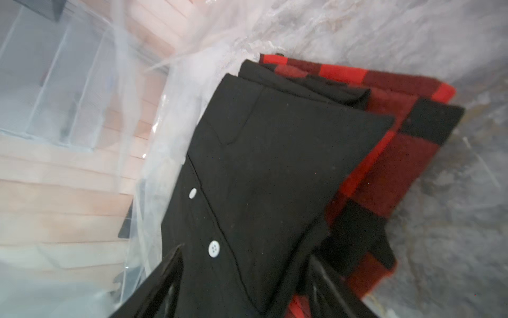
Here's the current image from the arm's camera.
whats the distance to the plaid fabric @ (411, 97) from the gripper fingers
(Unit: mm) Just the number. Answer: 119
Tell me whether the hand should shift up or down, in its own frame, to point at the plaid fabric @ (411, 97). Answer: up
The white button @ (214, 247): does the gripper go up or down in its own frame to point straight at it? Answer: down
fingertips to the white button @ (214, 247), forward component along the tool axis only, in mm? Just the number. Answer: 46
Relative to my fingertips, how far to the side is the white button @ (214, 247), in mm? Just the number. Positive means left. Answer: 27
